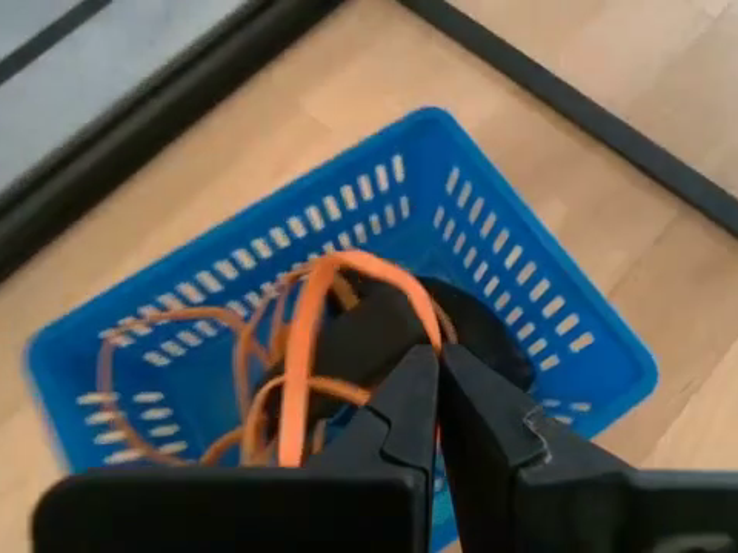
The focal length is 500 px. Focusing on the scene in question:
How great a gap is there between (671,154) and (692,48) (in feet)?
0.214

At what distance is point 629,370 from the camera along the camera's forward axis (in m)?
0.138

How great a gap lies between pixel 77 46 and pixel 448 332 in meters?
1.598

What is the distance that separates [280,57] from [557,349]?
19.3 cm

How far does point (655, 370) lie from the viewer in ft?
0.440

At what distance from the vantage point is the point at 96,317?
155 mm

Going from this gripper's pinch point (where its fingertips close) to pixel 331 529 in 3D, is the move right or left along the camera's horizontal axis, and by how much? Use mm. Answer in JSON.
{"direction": "left", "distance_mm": 17}

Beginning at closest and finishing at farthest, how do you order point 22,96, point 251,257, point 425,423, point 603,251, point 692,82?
1. point 425,423
2. point 251,257
3. point 603,251
4. point 692,82
5. point 22,96

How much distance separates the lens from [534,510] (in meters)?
0.051

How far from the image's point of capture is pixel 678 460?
0.579 ft

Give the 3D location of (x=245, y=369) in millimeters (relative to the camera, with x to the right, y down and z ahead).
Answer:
(-43, 32, 173)

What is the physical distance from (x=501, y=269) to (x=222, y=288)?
0.323ft

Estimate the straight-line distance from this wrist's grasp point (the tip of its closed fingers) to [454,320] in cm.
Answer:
6.9

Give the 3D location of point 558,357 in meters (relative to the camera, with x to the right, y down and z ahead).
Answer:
(0.064, 0.027, 0.166)

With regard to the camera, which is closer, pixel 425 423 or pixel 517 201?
pixel 425 423

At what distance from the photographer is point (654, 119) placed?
0.735 ft

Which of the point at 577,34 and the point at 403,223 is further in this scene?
the point at 577,34

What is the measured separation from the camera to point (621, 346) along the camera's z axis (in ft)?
0.458

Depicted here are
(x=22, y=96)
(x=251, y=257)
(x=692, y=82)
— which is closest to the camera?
(x=251, y=257)

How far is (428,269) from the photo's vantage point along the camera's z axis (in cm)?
20.5

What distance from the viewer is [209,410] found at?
0.633ft

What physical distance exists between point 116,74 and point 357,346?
4.828 ft

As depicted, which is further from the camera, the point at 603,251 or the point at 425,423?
the point at 603,251

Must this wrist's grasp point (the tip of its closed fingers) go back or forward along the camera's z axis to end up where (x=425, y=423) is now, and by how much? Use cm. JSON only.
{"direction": "back", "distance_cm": 3.9}

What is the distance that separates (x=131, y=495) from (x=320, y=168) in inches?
5.45

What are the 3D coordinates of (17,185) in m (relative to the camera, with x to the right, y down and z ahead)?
(-0.151, -0.039, 0.218)

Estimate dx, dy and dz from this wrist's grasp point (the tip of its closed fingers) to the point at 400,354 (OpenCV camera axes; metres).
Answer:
(-0.005, 0.003, 0.039)
